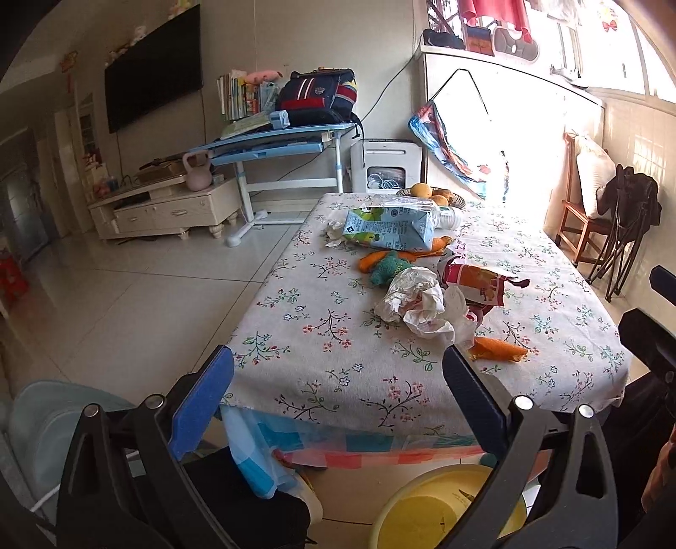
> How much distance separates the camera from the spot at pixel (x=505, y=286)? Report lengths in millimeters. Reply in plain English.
The depth of the spot at pixel (x=505, y=286) is 293 millimeters.
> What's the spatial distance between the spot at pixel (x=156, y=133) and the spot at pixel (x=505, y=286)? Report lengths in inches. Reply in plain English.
Taking depth into account, the spot at pixel (x=156, y=133) and the spot at pixel (x=505, y=286) are 90.1 inches apart.
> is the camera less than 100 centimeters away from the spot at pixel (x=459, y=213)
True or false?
true
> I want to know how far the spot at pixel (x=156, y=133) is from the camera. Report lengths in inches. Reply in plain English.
The camera is separated from the spot at pixel (x=156, y=133) by 56.8 inches.
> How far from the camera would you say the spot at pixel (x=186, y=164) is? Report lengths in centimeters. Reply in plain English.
The range from the camera to the spot at pixel (x=186, y=164) is 122.2 centimeters.
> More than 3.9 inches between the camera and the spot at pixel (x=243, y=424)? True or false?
true
